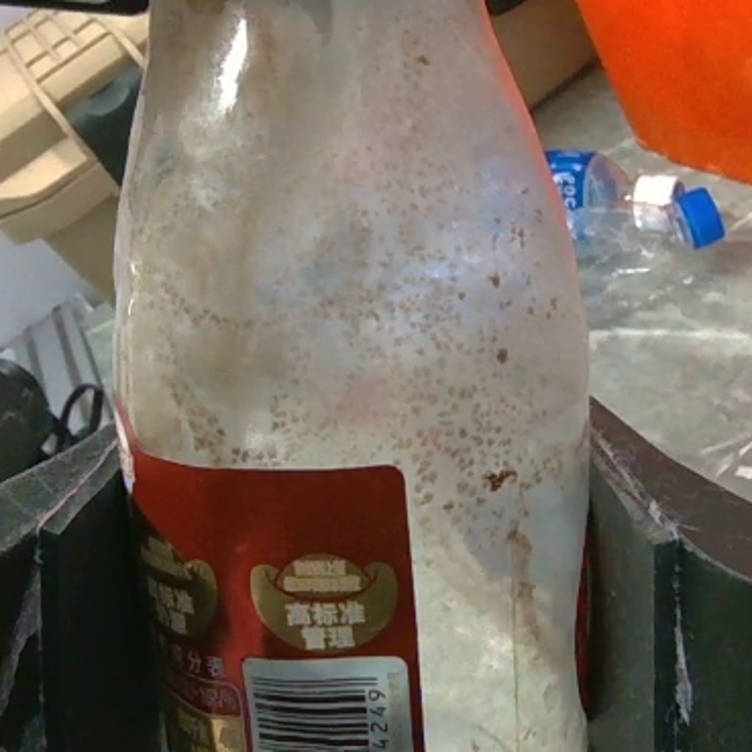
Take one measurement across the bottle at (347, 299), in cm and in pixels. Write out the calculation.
Real size ≈ 5.5 cm
Edges: (117, 299), (577, 299)
Size in pixels = 577 − 117 = 460 px
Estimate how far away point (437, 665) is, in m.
0.102
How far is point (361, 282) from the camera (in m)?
0.094
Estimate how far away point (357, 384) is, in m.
0.095
